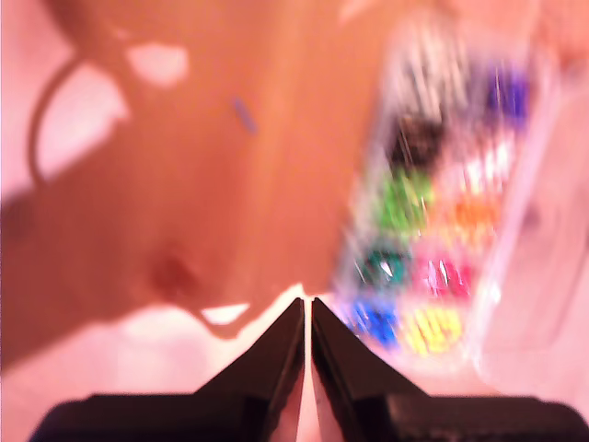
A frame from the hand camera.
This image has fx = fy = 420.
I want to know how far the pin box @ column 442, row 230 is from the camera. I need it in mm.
175 mm
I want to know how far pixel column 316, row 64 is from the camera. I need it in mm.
160 mm
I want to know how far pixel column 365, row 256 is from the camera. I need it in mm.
170 mm
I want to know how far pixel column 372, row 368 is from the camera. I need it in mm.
87 mm
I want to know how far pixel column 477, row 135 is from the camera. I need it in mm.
169 mm
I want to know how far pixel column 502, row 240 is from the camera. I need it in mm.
182 mm
